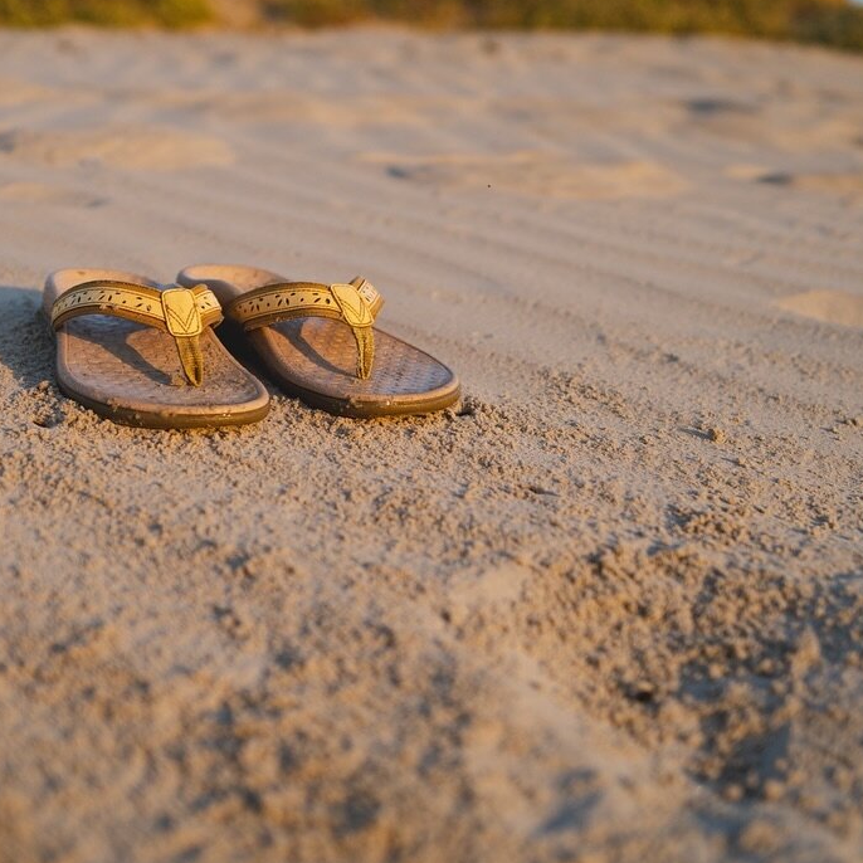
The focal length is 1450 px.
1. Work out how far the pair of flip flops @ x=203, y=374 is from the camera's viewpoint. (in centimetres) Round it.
That's 102 centimetres.
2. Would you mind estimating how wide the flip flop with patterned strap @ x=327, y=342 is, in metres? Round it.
My estimate is 0.10 metres.
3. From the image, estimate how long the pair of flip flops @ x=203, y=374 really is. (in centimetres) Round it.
I'd put the pair of flip flops @ x=203, y=374 at 29 centimetres.
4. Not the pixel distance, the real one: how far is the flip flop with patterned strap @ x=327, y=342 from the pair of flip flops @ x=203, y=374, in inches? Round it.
About 5 inches.
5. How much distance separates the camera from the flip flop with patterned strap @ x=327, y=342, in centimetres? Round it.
111 centimetres, roughly.
